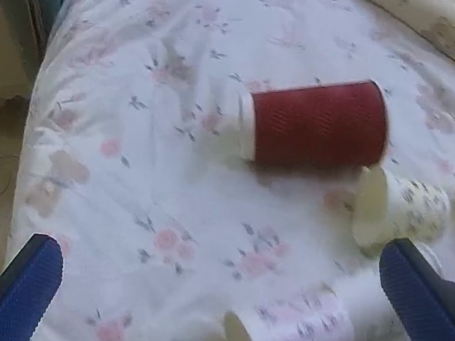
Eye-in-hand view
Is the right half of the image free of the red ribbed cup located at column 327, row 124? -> no
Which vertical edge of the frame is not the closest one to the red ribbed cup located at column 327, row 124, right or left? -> left
